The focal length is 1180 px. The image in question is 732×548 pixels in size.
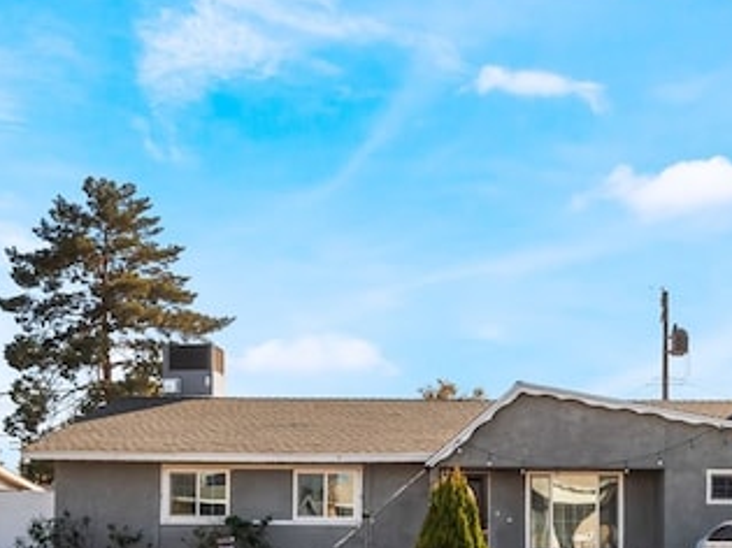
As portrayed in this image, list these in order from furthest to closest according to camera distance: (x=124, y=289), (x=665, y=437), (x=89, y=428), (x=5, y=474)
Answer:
(x=124, y=289) > (x=5, y=474) > (x=89, y=428) > (x=665, y=437)

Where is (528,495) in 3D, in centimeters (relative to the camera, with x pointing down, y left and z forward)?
(385, -281, 2004)

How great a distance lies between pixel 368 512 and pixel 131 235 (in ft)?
68.1

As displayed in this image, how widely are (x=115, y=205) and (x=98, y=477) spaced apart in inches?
743

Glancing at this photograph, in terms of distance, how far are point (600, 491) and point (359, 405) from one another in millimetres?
6912

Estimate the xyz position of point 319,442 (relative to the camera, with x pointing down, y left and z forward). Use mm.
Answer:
(3106, 850, 21606)

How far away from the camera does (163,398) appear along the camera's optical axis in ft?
85.7

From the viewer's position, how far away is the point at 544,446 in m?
19.5

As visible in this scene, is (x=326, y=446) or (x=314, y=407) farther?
(x=314, y=407)

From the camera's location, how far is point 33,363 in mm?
38362

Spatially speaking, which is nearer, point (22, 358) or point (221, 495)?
point (221, 495)

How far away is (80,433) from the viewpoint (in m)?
22.4

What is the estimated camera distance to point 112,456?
2107 cm

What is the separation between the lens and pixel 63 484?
71.4 ft

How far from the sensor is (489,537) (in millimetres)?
19875

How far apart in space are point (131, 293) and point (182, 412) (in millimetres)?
14269

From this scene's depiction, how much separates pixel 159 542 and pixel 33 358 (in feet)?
60.4

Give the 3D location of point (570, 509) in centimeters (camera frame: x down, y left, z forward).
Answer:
(410, -354, 2001)

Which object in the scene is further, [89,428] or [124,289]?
[124,289]

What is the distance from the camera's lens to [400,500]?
20766 millimetres

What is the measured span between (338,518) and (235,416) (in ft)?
13.1

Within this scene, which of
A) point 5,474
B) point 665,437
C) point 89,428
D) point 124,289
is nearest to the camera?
point 665,437

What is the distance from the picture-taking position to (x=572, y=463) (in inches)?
764
